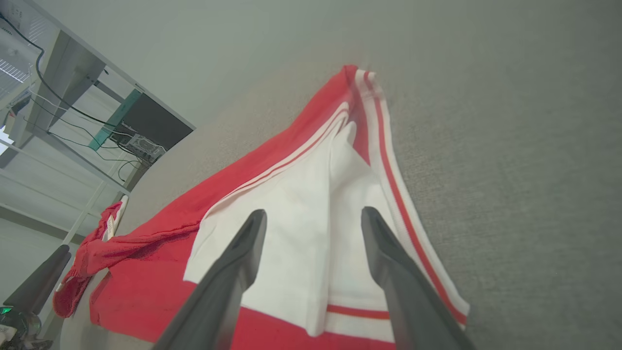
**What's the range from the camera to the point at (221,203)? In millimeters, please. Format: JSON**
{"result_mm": 202}

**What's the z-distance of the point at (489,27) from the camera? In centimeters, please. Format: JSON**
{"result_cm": 15.5}

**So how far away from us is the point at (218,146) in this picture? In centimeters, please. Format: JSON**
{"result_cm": 34.5}

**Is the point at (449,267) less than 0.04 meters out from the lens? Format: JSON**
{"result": false}

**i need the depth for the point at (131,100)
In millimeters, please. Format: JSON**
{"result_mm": 1226}

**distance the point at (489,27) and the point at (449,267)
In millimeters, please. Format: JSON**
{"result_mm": 164}

